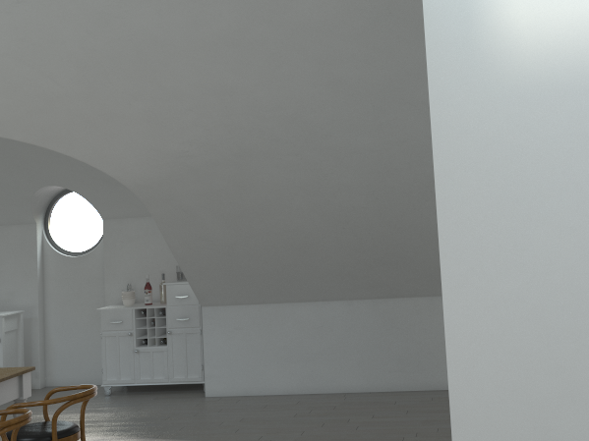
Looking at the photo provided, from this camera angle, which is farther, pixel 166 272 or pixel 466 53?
pixel 166 272

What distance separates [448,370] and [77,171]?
6.79 meters

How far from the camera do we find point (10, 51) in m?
6.38

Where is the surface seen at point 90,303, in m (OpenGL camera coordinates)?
(-2.33, -0.93, -10.35)

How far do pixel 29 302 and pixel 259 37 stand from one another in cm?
559

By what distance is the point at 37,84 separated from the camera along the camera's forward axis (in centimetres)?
665

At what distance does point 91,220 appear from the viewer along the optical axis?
151 ft

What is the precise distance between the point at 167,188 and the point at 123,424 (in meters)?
2.23

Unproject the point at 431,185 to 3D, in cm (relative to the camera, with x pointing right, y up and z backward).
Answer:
(114, 29, -723)

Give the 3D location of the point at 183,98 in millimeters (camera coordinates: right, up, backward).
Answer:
(-843, 927, -6633)

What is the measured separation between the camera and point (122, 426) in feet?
26.5

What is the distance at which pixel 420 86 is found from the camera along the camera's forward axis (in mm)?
6307

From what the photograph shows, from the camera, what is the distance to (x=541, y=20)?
3.50 metres

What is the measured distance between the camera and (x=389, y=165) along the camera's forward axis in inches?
278

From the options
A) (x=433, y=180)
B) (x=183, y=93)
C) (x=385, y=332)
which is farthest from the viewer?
(x=385, y=332)

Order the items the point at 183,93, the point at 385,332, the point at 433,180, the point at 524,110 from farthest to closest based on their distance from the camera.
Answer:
the point at 385,332
the point at 433,180
the point at 183,93
the point at 524,110

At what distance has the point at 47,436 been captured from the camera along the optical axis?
5.75 metres

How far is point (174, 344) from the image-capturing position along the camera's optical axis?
9.46m

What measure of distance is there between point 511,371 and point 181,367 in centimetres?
631

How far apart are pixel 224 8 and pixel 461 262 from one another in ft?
9.92

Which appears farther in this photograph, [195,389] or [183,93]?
[195,389]

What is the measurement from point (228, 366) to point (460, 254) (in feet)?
19.2

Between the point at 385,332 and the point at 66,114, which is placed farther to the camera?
the point at 385,332
